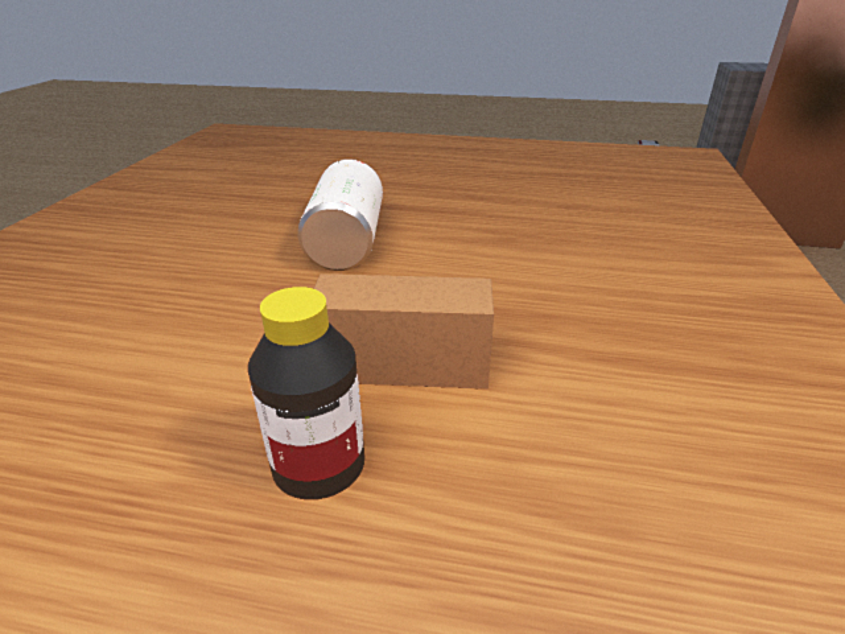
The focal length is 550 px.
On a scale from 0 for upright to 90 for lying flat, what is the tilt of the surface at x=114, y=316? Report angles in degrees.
90 deg
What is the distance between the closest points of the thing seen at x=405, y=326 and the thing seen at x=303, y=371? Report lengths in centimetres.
4.1 cm
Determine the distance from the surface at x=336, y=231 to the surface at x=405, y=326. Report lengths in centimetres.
16.9 cm
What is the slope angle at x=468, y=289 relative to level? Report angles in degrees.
0 deg
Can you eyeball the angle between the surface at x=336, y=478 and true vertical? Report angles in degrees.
1 deg
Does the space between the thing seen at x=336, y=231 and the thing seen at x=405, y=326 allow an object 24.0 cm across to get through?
No
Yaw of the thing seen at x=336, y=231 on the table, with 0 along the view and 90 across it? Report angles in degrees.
1 deg
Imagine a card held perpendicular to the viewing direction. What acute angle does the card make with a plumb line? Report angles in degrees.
34 deg
